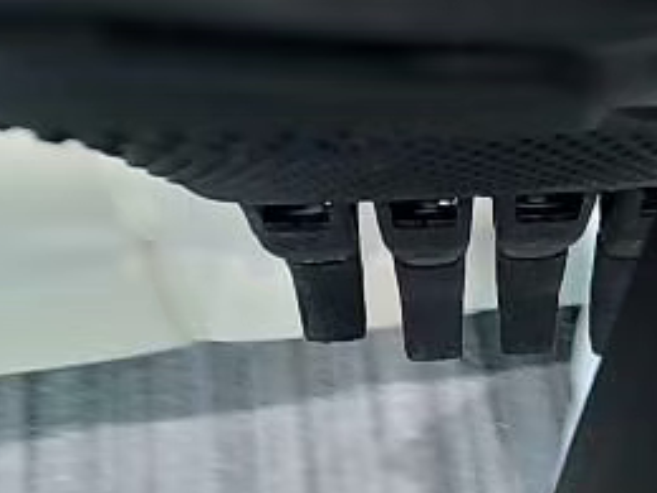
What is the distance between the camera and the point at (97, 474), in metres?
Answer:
0.665 metres
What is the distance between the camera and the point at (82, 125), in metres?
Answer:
0.081 metres
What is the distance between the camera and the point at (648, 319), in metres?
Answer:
0.068 metres
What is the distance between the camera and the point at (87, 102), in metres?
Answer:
0.077 metres
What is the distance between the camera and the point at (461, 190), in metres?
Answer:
0.094 metres
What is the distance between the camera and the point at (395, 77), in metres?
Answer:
0.067 metres
